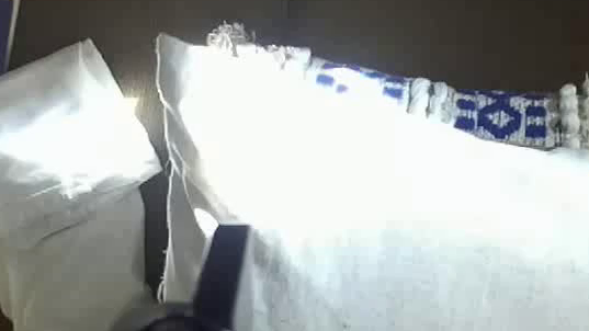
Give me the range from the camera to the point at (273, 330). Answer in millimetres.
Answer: 576 mm
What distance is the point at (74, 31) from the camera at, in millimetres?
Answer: 840 mm
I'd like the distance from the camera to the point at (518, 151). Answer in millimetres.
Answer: 616 mm
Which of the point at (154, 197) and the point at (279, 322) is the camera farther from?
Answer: the point at (154, 197)
